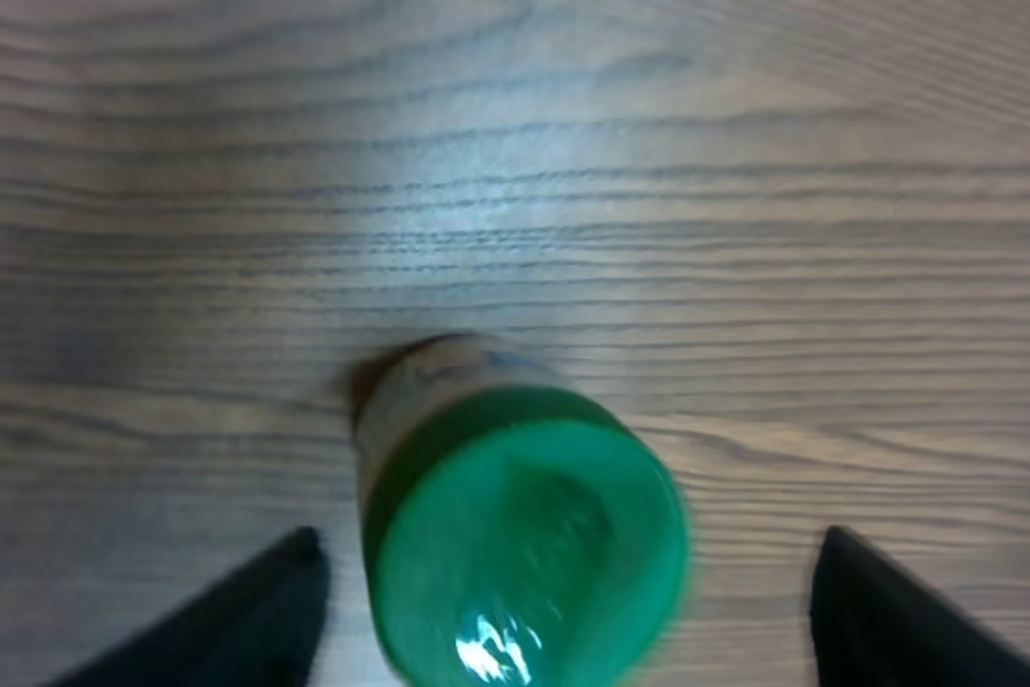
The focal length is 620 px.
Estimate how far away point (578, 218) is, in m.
0.195
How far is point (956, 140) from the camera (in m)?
0.233
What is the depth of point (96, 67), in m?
0.151
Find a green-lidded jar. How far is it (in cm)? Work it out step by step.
Position in the image: (527, 544)
Endpoints: (363, 511), (683, 511)
Size in the image = 683 - 363 = 320 px
Real size: about 6.4 cm
Depth = focal length * real size / size in the image = 620 * 6.4 / 320 = 12.4 cm
